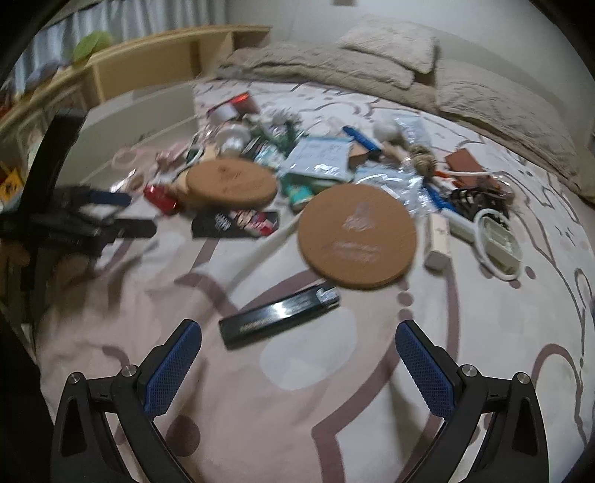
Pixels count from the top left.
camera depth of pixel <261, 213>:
7 in
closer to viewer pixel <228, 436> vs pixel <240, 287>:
Pixel <228, 436>
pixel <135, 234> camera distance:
6 in
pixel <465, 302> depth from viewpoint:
6 in
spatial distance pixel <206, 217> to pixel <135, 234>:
3 in
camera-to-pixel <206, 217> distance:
8 in
